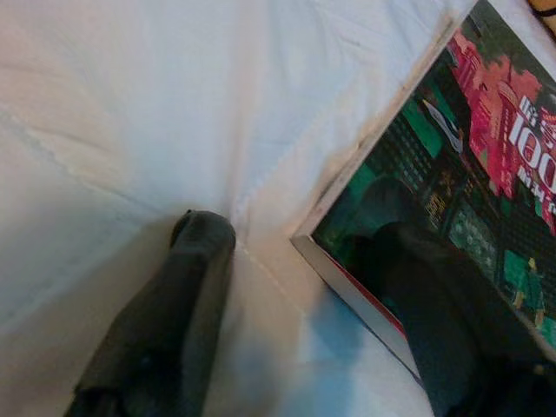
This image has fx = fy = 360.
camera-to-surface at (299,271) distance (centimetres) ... 10.7
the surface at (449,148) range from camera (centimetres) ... 14.2
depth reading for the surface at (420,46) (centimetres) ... 15.9
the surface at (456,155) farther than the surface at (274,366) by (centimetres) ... 4.8
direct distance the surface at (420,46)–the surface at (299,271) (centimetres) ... 12.1
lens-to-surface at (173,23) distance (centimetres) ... 10.5
